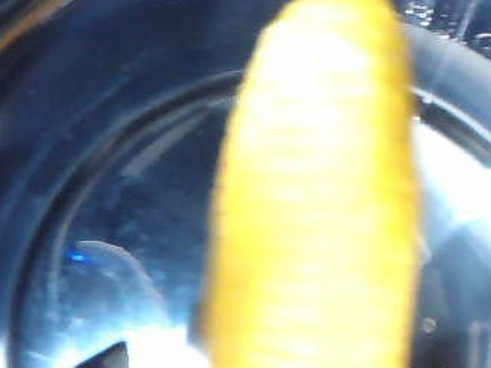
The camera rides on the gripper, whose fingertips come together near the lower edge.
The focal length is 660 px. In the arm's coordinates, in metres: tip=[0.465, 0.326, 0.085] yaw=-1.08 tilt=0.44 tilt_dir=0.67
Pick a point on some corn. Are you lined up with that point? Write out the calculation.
Corn: pixel (312, 308)
Where the gripper would land: (321, 360)
Gap right in the picture ≈ 0.001 m
Gap up in the picture ≈ 0.013 m
Picture right, in the arm's axes = (cos(yaw), sin(yaw)) = (cos(-1.08), sin(-1.08)) = (0.471, -0.882)
Picture up, in the arm's axes = (-sin(yaw), cos(yaw)) = (0.882, 0.471)
Move = gap right * picture right + gap up * picture up = 0.001 * (0.471, -0.882) + 0.013 * (0.882, 0.471) = (0.012, 0.005) m
Goal = tip + move = (0.465, 0.326) + (0.012, 0.005) = (0.477, 0.331) m
Distance to move = sqrt(0.012^2 + 0.005^2) = 0.013 m
Lined up (within 0.02 m)? 0.013 < 0.02, so yes
